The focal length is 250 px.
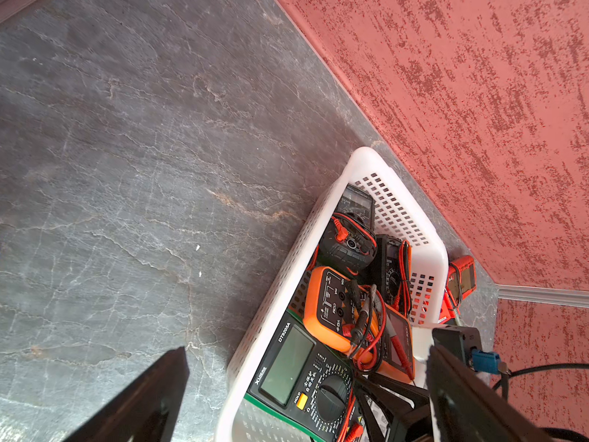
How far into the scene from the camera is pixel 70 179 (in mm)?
243

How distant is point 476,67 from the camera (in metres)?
0.364

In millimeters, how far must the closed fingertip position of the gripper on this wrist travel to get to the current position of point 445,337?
172

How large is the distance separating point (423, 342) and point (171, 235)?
357mm

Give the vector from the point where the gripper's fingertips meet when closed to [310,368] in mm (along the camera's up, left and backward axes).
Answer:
(-99, -14, -173)

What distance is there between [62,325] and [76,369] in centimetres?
3.9

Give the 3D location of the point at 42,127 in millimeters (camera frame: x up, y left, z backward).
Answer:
(79, 228, -235)

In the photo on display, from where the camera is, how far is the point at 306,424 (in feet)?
0.843

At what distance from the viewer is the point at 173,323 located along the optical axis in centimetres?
27.7

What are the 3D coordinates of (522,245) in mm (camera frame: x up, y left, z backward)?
(-58, -592, -619)

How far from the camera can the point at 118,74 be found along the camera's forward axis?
0.271 m

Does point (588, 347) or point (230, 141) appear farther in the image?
point (588, 347)

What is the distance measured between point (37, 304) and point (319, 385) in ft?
0.891

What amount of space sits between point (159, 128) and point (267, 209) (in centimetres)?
15.5

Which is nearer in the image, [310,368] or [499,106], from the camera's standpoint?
[310,368]

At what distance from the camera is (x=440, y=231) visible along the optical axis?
2.003ft

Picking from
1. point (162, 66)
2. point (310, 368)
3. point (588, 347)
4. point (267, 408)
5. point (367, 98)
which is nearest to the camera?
point (267, 408)

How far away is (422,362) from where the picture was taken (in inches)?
13.45

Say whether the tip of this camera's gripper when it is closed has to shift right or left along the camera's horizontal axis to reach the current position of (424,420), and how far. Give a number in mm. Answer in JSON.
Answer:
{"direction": "right", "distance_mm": 110}

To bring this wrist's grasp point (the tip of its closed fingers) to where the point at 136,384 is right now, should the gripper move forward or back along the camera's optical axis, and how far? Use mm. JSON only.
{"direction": "back", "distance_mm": 19}

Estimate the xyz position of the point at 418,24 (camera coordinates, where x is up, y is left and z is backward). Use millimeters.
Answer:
(271, -183, -357)

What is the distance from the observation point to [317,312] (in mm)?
264

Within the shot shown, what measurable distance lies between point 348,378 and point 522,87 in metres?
0.459

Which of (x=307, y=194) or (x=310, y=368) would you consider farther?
(x=307, y=194)

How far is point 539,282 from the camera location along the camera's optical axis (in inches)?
27.99

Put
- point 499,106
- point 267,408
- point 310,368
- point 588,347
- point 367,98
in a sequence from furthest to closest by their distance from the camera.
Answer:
point 588,347, point 367,98, point 499,106, point 310,368, point 267,408

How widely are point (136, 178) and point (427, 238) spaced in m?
0.409
